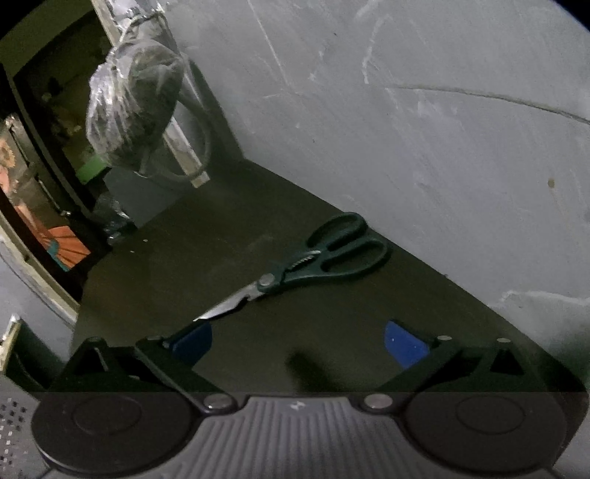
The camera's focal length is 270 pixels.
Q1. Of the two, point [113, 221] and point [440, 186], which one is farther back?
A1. point [113, 221]

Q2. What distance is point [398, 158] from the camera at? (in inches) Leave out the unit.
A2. 8.1

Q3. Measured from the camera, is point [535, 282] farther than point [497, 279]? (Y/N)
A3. N

